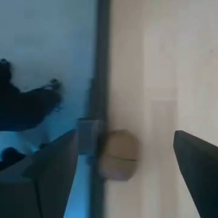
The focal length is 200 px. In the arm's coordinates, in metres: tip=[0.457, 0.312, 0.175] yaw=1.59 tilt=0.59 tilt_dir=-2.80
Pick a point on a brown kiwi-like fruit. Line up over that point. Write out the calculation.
Brown kiwi-like fruit: at (118, 155)
Going straight down, the gripper lands at: (145, 146)
Offset right in the picture ≈ -0.030 m
Offset up in the picture ≈ -0.011 m
Picture right, in the arm's axes = (cos(yaw), sin(yaw)) = (cos(1.59), sin(1.59)) = (-0.019, 1.000)
Picture up, in the arm's axes = (-sin(yaw), cos(yaw)) = (-1.000, -0.019)
Move = offset right × picture right + offset up × picture up = -0.030 × (-0.019, 1.000) + (-0.011) × (-1.000, -0.019) = (0.012, -0.030) m
Goal = tip + move = (0.457, 0.312) + (0.012, -0.030) = (0.469, 0.282) m
Distance to move = √(0.012² + (-0.030)²) = 0.032 m
Lined up already (within 0.02 m)? 0.032 ≥ 0.02, so no
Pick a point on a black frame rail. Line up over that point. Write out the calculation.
Black frame rail: at (98, 72)
Going straight down, the gripper lands at: (145, 146)
Offset right in the picture ≈ -0.069 m
Offset up in the picture ≈ 0.113 m
Picture right, in the arm's axes = (cos(yaw), sin(yaw)) = (cos(1.59), sin(1.59)) = (-0.019, 1.000)
Picture up, in the arm's axes = (-sin(yaw), cos(yaw)) = (-1.000, -0.019)
Move = offset right × picture right + offset up × picture up = -0.069 × (-0.019, 1.000) + 0.113 × (-1.000, -0.019) = (-0.112, -0.071) m
Goal = tip + move = (0.457, 0.312) + (-0.112, -0.071) = (0.345, 0.241) m
Distance to move = √((-0.112)² + (-0.071)²) = 0.133 m
Lined up already (within 0.02 m)? 0.133 ≥ 0.02, so no
